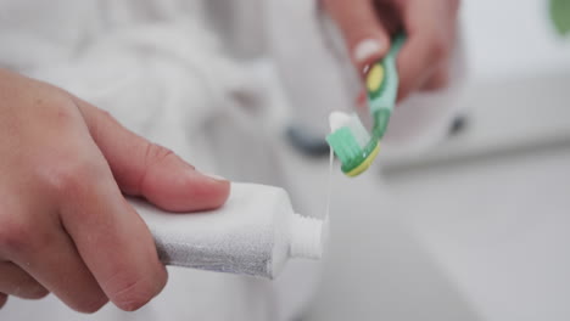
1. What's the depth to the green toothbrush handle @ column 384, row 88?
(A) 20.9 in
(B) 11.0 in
(A) 20.9 in
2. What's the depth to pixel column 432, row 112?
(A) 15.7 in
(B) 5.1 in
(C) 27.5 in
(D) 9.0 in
(C) 27.5 in
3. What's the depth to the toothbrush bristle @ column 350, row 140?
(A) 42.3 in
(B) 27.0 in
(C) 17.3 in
(C) 17.3 in
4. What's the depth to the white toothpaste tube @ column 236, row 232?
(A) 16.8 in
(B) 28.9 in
(A) 16.8 in
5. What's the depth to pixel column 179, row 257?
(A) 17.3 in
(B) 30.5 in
(A) 17.3 in
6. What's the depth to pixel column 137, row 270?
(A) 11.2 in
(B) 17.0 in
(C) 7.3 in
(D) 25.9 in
(B) 17.0 in
